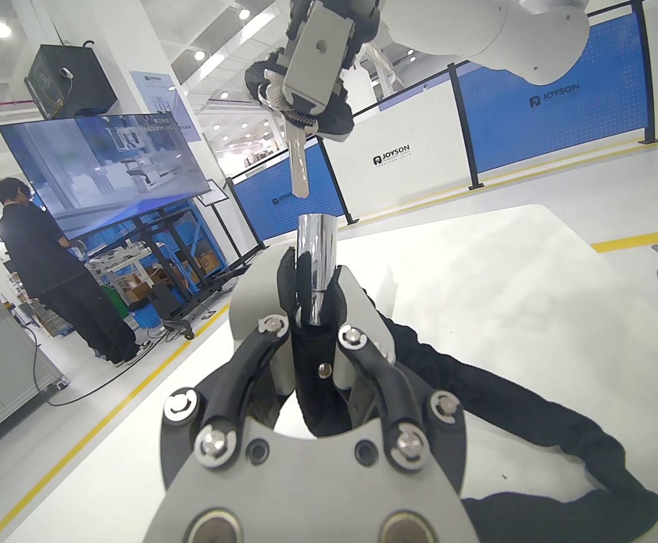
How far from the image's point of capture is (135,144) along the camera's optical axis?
2.005m

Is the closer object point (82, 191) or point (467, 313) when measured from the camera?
point (467, 313)

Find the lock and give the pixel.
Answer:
(316,253)

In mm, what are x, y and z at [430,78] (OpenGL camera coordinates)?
(989, 1871, -2445)

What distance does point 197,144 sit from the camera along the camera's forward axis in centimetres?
317.0

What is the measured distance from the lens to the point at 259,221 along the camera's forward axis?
389.5 cm

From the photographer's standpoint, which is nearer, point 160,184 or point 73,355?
point 160,184

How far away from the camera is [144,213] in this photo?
6.677 feet

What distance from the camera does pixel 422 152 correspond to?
9.268 ft

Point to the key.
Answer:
(297, 168)

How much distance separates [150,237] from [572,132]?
3.929 m

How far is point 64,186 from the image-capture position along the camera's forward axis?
152.8 centimetres

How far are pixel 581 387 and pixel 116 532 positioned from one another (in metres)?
0.414

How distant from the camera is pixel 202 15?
3.353m

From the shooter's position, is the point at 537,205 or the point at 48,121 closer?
the point at 537,205

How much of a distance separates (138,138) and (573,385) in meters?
2.866

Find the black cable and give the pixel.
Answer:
[521, 413]

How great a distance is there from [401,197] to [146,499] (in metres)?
3.319

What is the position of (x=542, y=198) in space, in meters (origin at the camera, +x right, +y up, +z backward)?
(1.608, 0.546, -1.919)

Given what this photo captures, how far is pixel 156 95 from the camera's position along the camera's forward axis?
265.5cm
